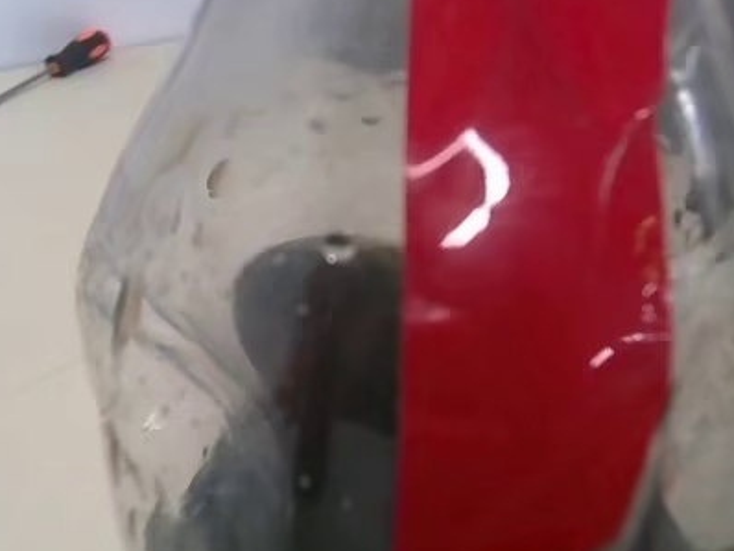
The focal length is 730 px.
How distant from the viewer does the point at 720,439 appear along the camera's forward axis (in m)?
0.164

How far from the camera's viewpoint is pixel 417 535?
0.097 m

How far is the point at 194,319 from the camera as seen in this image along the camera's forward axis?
0.545 ft

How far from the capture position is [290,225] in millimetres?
174

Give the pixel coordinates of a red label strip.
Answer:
(535,238)

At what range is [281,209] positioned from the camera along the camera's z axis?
17.9 cm

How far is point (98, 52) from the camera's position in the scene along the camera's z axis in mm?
648

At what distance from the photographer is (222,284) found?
0.169 meters

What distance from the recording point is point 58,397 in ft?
0.899
